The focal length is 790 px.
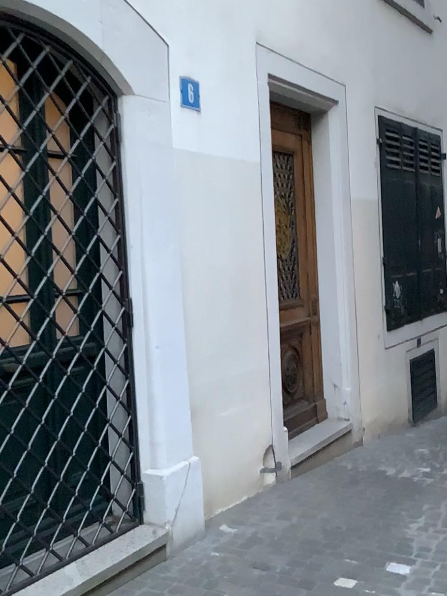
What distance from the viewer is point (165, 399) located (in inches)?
162

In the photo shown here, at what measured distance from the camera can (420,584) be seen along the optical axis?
354 cm

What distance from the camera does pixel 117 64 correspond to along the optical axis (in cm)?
371

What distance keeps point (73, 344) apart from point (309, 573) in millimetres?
1512

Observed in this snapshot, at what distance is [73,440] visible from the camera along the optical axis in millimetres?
3638

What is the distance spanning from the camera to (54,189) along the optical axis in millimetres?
3512

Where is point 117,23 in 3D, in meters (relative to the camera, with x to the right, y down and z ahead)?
(-0.50, -1.30, 3.72)

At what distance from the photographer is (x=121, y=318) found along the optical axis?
3.78 metres

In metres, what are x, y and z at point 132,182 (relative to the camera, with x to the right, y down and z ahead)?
(-0.44, -0.56, 3.83)

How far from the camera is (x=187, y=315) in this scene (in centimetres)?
436

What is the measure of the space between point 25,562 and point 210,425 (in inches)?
58.8

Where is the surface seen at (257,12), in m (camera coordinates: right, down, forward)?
(0.22, -1.81, 4.94)

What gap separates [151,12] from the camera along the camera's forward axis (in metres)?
3.94

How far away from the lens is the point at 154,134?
13.1 feet
